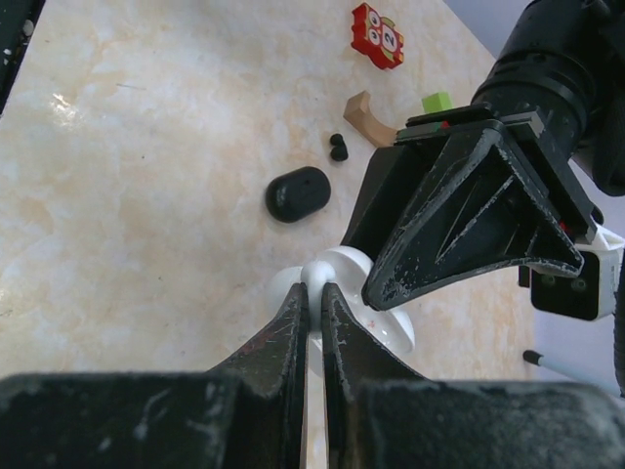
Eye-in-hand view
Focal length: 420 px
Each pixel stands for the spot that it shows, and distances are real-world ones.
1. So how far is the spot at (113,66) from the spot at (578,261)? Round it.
12 in
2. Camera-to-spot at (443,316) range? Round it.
19 in
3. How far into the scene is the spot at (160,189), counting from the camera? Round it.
12 in
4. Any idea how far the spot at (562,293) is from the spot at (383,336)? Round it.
5 in
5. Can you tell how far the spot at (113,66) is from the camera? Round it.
11 in
